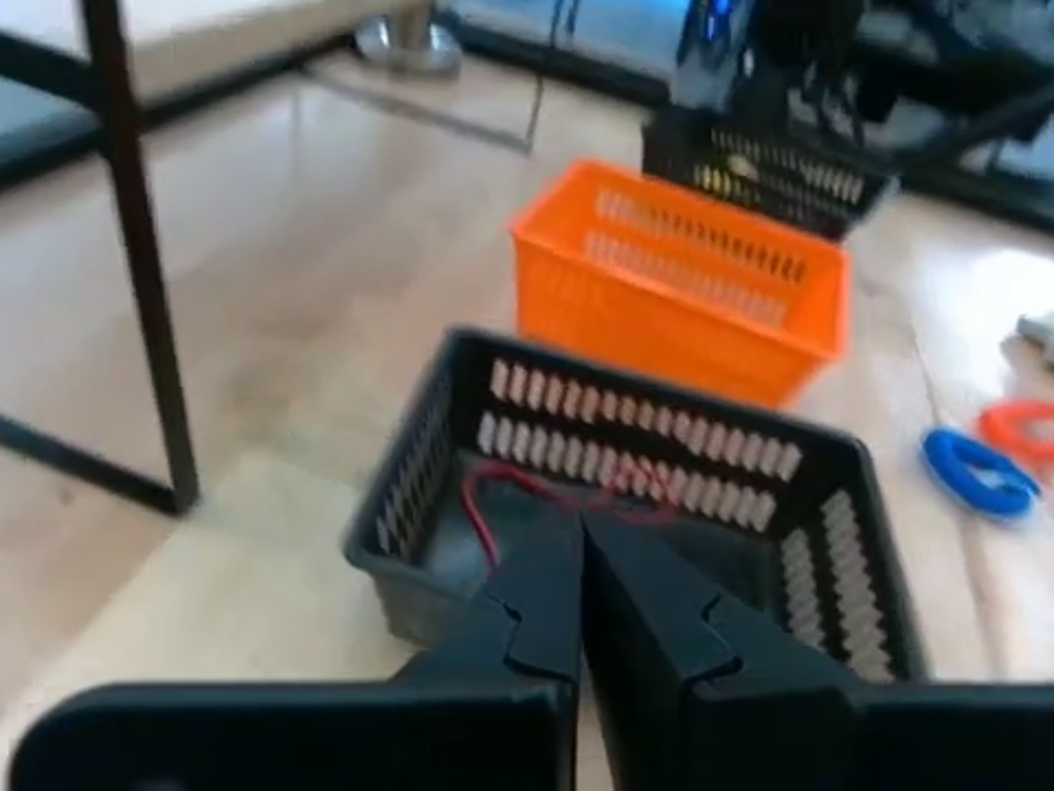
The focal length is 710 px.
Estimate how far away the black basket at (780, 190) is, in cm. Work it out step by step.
Actual size ≈ 16.0 cm
Opposite edges: (647, 127), (872, 209)
Apparent size = √((872 - 647)² + (209 - 127)²) = 239 px
Depth = focal length · actual size / apparent size = 710 · 16.0 / 239 = 47.5 cm
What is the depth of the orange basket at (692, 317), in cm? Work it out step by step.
Actual size ≈ 14.9 cm
Opposite edges: (515, 235), (844, 337)
Apparent size = √((844 - 515)² + (337 - 235)²) = 344 px
Depth = focal length · actual size / apparent size = 710 · 14.9 / 344 = 30.8 cm
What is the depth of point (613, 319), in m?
0.323
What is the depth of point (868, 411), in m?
0.368
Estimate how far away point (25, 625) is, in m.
0.206
